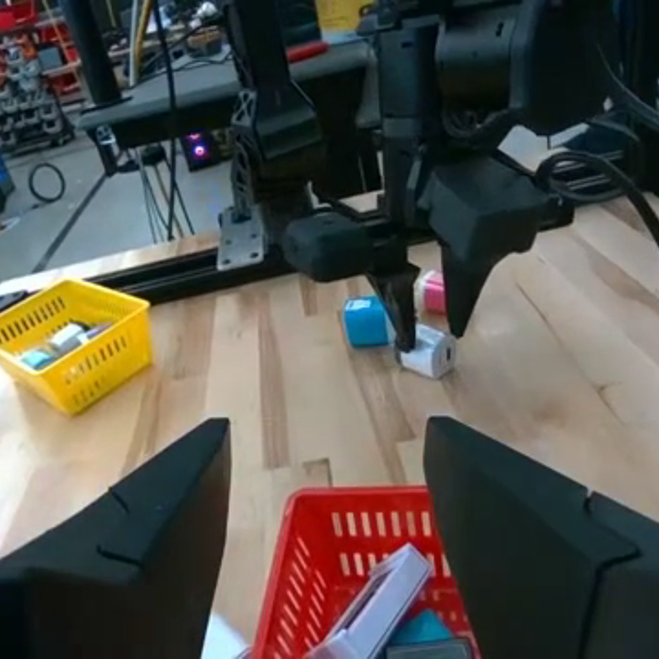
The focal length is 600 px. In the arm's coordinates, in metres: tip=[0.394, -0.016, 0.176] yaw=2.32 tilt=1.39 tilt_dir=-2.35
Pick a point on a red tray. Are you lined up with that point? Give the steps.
Red tray: at (339, 531)
Going straight down, the gripper lands: below the picture
Offset right in the picture ≈ -0.017 m
Offset up in the picture ≈ 0.110 m
Picture right, in the arm's axes = (cos(yaw), sin(yaw)) = (cos(2.32), sin(2.32)) = (-0.681, 0.732)
Picture up, in the arm's axes = (-sin(yaw), cos(yaw)) = (-0.732, -0.681)
Move = offset right × picture right + offset up × picture up = -0.017 × (-0.681, 0.732) + 0.110 × (-0.732, -0.681) = (-0.069, -0.087) m
Target = tip + move = (0.394, -0.016) + (-0.069, -0.087) = (0.325, -0.103) m
Distance to move = √((-0.069)² + (-0.087)²) = 0.111 m
Lined up (within 0.02 m)? 0.111 ≥ 0.02, so no
